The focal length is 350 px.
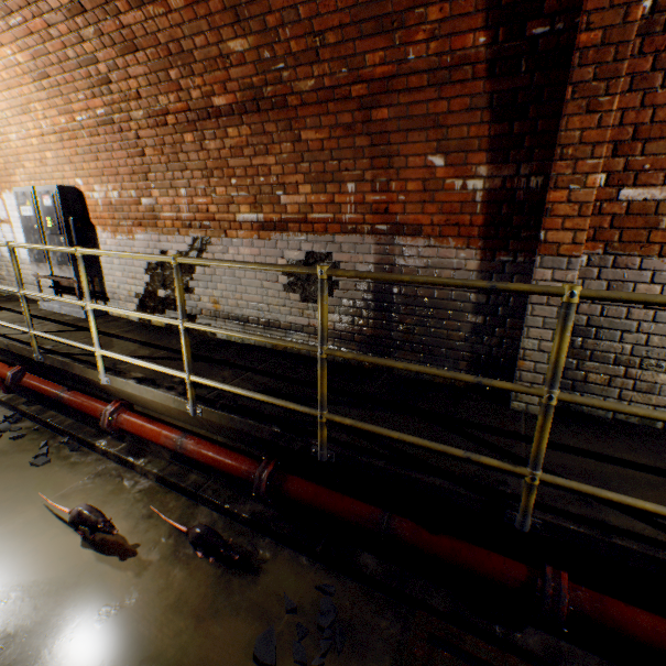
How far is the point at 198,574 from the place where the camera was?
2.63 m

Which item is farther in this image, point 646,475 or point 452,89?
point 452,89

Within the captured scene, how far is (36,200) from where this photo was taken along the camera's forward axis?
5212 mm

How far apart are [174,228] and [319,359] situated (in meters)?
3.29

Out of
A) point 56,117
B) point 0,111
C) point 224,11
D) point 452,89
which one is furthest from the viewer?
point 0,111

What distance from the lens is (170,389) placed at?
326 centimetres

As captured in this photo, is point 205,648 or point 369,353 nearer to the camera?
point 205,648

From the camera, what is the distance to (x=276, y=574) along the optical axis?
2.64m

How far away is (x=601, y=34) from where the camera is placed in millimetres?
1941

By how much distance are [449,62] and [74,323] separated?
5681mm

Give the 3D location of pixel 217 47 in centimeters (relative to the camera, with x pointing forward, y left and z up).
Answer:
(304, 102, 251)

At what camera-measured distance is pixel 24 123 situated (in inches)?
190

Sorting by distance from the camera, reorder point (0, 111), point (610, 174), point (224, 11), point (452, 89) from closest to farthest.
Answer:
1. point (610, 174)
2. point (452, 89)
3. point (224, 11)
4. point (0, 111)

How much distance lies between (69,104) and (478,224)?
496 cm

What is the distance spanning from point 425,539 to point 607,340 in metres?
2.02

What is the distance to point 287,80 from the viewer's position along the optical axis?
9.87 ft

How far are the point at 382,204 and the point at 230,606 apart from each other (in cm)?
331

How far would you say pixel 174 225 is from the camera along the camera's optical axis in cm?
444

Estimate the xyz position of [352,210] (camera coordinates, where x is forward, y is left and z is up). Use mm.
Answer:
(3315, -188, 1164)

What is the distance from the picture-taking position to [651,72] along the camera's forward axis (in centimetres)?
209

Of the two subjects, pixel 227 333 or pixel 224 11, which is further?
pixel 224 11

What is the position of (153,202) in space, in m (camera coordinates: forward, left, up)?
(4.47, 2.29, 1.68)

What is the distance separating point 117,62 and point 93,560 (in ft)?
15.0
